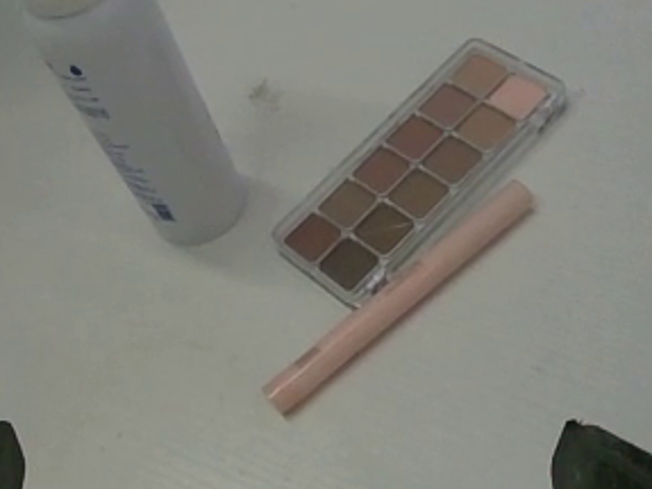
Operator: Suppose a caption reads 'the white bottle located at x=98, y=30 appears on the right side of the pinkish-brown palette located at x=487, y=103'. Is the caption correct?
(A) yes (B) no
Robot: B
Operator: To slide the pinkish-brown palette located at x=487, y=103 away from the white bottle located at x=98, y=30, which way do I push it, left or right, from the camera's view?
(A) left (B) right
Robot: B
